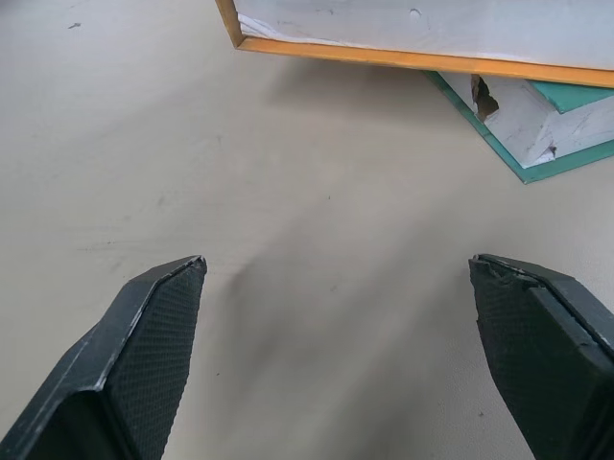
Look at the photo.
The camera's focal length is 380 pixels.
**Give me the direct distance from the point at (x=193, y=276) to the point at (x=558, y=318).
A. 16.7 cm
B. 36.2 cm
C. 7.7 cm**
C.

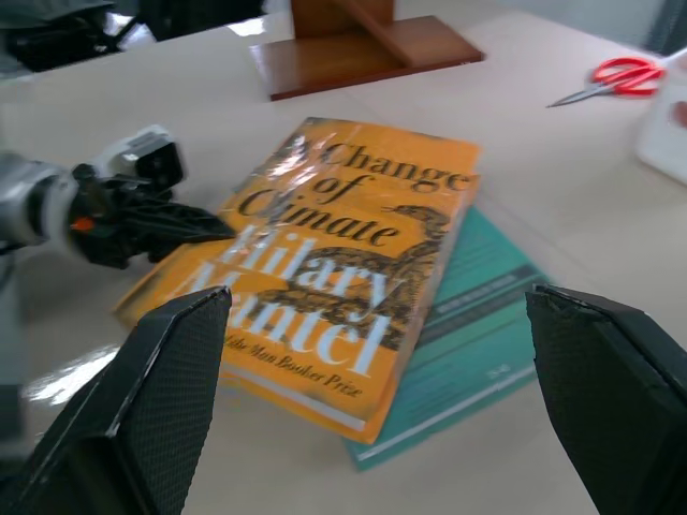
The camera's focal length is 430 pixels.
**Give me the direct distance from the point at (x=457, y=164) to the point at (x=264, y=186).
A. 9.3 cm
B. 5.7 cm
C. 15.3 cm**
C.

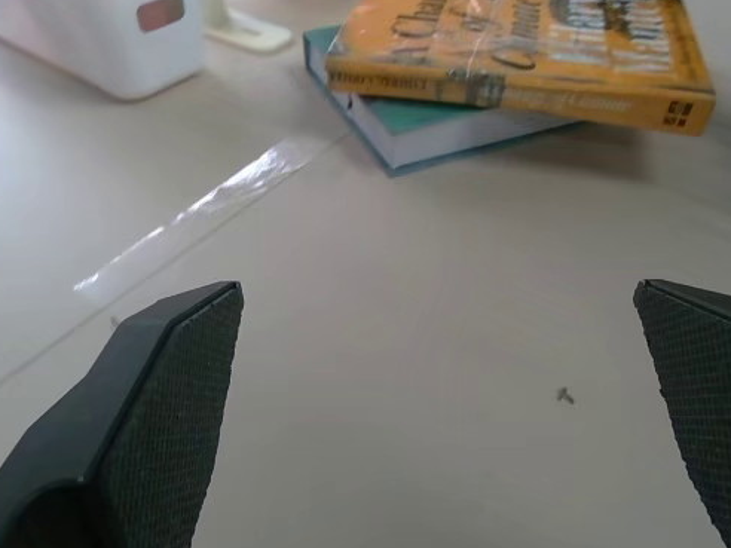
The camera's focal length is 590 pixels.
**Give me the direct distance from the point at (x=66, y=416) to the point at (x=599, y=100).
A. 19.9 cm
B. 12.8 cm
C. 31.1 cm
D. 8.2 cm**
C.

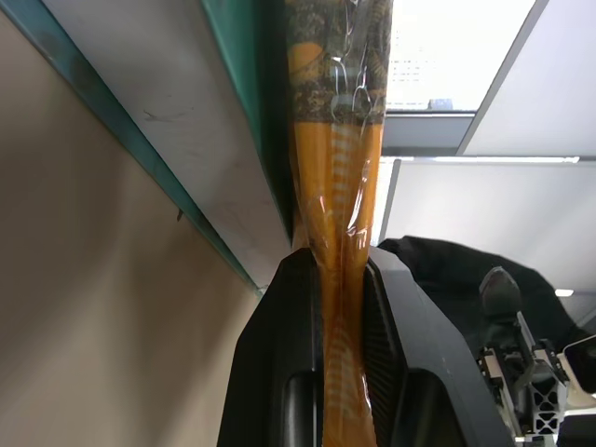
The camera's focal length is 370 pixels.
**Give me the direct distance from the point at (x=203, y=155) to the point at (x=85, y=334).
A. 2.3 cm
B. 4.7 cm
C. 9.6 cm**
B.

